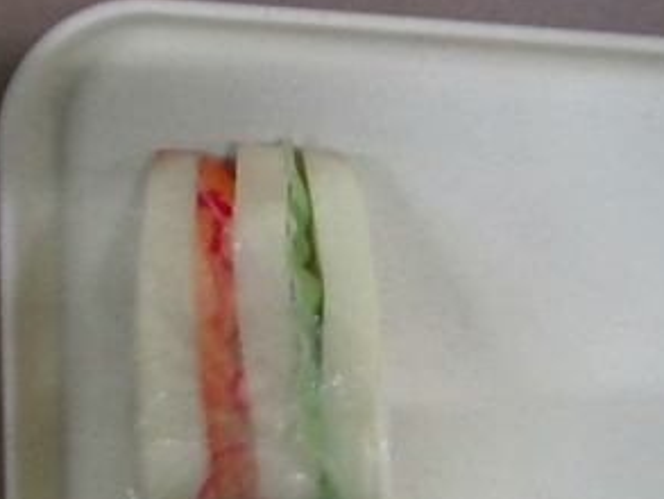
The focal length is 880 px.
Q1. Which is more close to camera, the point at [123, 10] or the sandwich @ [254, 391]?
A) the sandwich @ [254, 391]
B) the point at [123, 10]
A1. A

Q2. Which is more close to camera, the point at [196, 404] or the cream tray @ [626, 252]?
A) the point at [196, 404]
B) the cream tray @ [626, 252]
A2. A

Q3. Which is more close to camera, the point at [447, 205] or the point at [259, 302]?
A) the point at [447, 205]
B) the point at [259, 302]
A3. B

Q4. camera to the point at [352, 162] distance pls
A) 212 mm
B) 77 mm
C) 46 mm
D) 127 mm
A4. A

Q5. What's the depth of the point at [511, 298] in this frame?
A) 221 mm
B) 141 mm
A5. A

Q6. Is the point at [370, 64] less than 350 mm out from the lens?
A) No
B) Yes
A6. B

